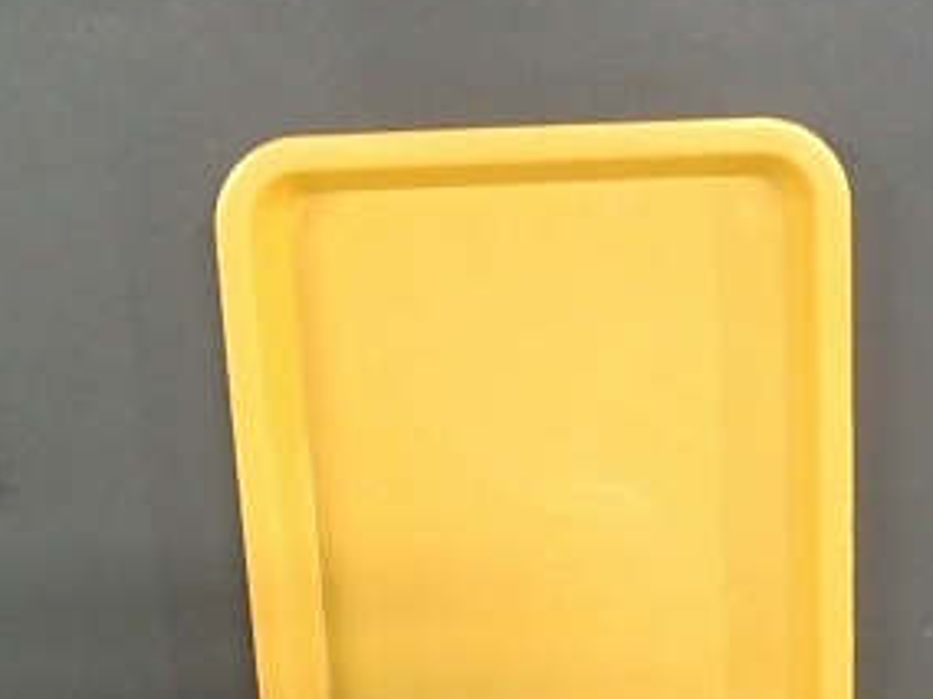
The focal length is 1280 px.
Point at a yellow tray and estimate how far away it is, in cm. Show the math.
Position in the image: (537, 497)
Edge pixels: (243, 508), (853, 489)
Apparent size = sqrt((853 - 243)^2 + (508 - 489)^2) = 610 px
True size: about 26.6 cm
Depth = focal length * true size / apparent size = 1280 * 26.6 / 610 = 55.8 cm
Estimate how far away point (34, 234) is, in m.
0.57
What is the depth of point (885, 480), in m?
0.57
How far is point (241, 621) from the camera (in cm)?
59.6
